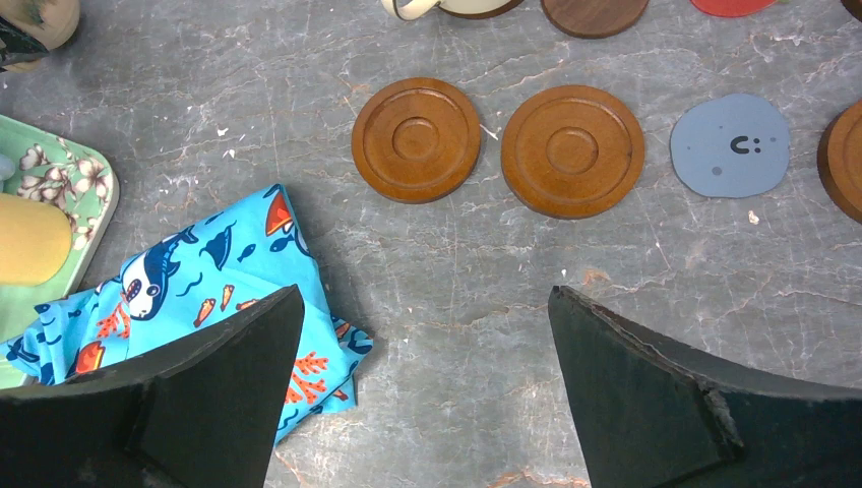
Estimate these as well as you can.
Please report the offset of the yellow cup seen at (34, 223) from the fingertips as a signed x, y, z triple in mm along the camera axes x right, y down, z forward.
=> -345, -36, 233
